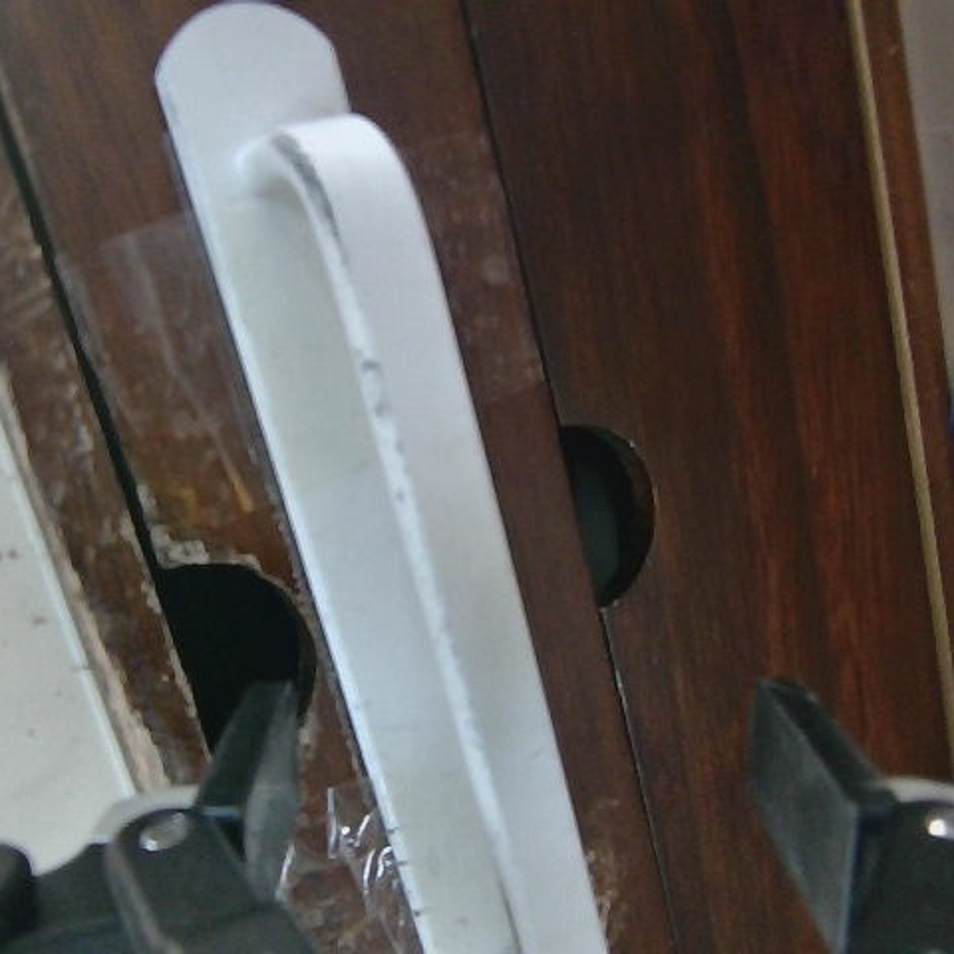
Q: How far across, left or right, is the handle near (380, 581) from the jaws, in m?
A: 0.024 m to the left, more or less.
